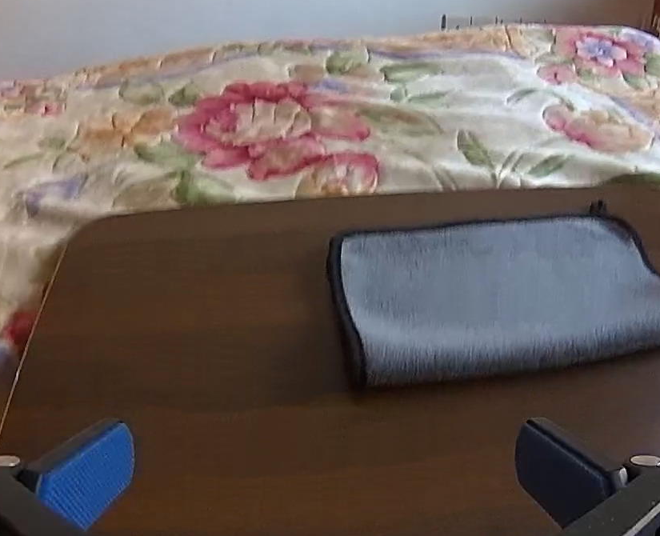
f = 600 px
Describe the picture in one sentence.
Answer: A gray cloth with dark edging lies on a dark brown wooden table beside a surface covered in flowery fabric, with two gripper fingers at the bottom.
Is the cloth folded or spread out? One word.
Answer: Folded
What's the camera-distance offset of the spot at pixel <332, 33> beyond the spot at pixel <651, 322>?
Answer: Close to 126 cm.
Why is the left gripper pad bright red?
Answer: It's blue, not red.
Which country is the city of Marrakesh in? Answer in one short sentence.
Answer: Marrakesh is in Morocco.
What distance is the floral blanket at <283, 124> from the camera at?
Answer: It's 78 cm away.
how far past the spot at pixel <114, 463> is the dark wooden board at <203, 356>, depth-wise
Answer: About 32 cm.
